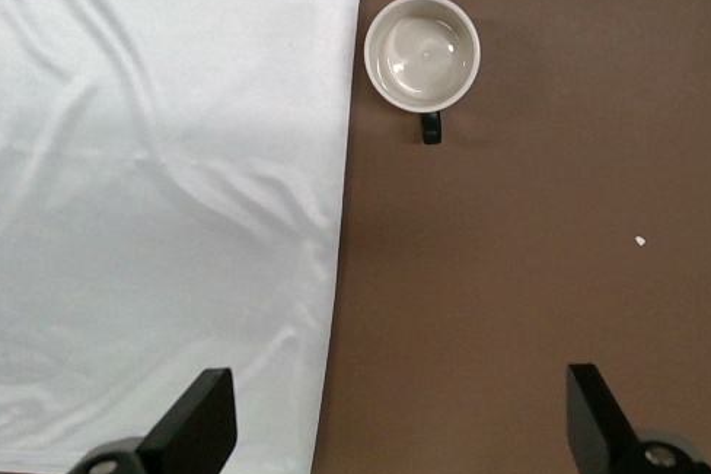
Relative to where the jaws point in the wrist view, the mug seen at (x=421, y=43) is 0.135 m up.
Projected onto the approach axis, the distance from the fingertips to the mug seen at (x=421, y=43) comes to 0.389 m.
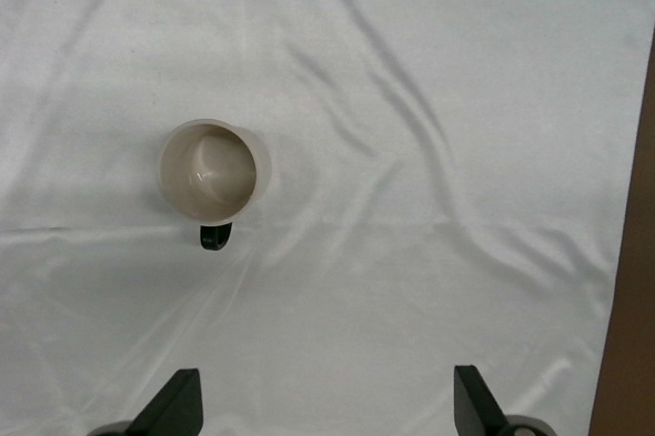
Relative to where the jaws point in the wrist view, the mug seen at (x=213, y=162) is 0.083 m up.
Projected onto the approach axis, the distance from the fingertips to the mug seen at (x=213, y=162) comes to 0.308 m.
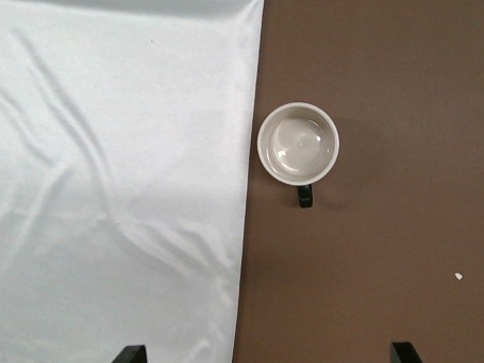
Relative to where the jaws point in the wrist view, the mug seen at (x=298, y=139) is 0.094 m up.
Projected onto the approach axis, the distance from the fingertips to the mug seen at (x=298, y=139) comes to 0.404 m.
